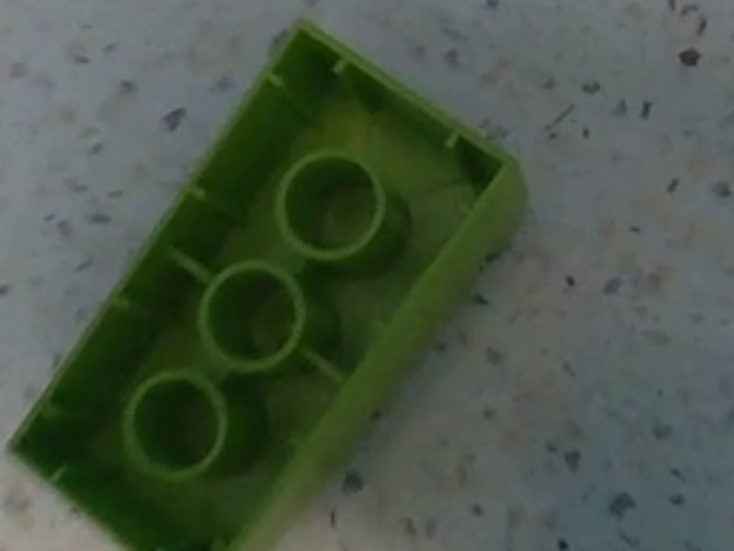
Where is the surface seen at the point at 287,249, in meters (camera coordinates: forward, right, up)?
(0.139, -0.010, 0.003)

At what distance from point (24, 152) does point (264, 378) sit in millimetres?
56

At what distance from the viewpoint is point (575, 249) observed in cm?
14.6

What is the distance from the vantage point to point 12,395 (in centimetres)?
16.0

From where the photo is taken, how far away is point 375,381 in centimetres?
13.4

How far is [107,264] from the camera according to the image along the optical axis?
0.524 feet

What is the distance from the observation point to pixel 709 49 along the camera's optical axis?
0.15m

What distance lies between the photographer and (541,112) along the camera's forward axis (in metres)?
0.15

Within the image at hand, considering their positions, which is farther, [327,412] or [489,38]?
[489,38]

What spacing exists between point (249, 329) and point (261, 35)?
0.146 ft

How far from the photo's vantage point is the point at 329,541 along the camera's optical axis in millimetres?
147

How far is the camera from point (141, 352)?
0.460ft

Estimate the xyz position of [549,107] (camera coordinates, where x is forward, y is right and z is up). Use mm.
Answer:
(149, 24, 22)

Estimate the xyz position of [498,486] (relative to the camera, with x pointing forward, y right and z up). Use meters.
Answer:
(0.144, 0.017, -0.027)

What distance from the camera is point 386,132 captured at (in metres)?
0.14

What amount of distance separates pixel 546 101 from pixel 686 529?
58mm

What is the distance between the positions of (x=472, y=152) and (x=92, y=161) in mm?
62

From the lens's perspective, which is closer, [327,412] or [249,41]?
[327,412]

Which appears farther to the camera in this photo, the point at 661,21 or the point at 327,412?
the point at 661,21

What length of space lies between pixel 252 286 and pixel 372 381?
1.8cm
